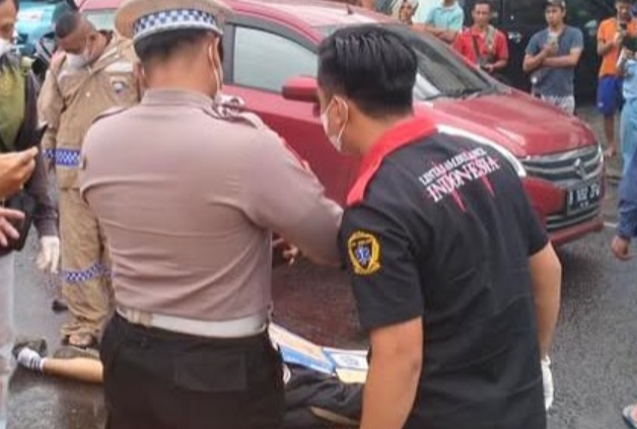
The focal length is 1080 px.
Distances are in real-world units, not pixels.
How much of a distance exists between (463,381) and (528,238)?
37cm

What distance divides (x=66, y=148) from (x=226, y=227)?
3.22 metres

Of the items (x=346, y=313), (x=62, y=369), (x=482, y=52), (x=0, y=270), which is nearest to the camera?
(x=0, y=270)

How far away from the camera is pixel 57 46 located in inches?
217

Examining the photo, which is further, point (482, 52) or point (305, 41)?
point (482, 52)

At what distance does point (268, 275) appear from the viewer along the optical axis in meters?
2.52

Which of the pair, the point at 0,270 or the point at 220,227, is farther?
the point at 0,270

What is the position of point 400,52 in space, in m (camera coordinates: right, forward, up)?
(0.17, 2.27, 0.34)

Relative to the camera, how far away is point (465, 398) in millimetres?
2319

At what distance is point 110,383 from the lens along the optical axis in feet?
8.52

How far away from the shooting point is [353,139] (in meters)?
2.35

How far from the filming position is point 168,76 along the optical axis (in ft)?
8.05

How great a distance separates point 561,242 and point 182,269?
5.03m

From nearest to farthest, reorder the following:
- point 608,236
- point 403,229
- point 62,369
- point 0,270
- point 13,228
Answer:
point 403,229 < point 13,228 < point 0,270 < point 62,369 < point 608,236

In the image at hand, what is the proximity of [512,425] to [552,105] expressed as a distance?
5734 millimetres

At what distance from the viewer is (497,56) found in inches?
415

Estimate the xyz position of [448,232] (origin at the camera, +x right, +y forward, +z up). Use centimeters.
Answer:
(26, 221, -4)

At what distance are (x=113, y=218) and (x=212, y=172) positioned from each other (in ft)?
1.01

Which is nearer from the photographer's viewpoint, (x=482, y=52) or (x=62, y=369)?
(x=62, y=369)

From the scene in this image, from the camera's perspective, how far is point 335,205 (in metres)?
2.45

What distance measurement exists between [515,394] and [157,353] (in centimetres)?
80

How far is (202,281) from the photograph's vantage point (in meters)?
2.41

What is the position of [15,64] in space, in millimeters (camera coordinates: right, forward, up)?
(-1165, 4068, 577)
